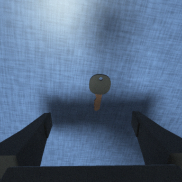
### what depth is the key at (99, 87) at
I need it in cm. Leave out the unit.
16.9

### How far does the surface at (110, 121) lie from the point of view of this shot? I need it in cm. Leave out the unit.
19.4

### Need depth of the surface at (79, 104) from the camera. I need it in cm. Leave out the unit.
18.1

